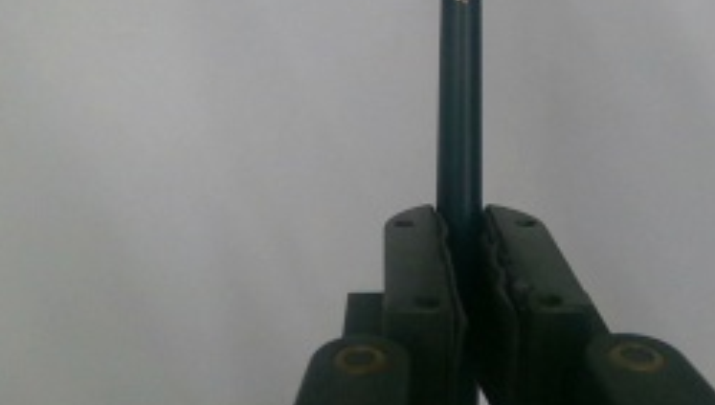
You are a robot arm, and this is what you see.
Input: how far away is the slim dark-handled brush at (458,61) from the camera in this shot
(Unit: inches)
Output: 3.7 in
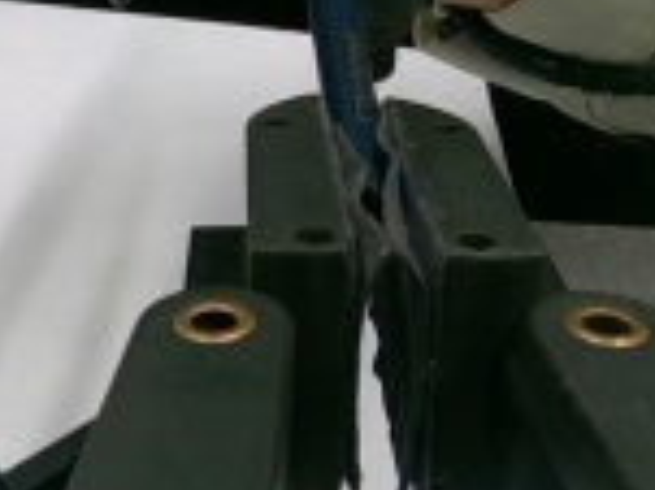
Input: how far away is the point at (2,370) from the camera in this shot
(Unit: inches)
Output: 11.8 in
